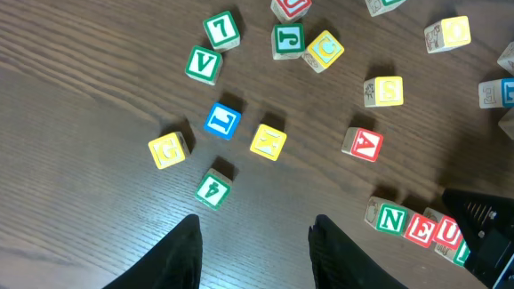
**You're looking through the wrist camera. How would you move to aim straight at the red-faced cube at pixel x=290, y=1?
A) left 0.04 m; down 0.06 m
B) left 0.04 m; up 0.06 m
C) right 0.04 m; down 0.06 m
D) right 0.04 m; up 0.06 m**
D

**Say whether the yellow cube at pixel x=270, y=138 is less than 0.08 m from the pincer tips.
A) No
B) Yes**
A

**Is the red-faced cube at pixel x=290, y=1 still farther away than 0.1 m along the line the tool tip is pointing?
A) Yes
B) No**
A

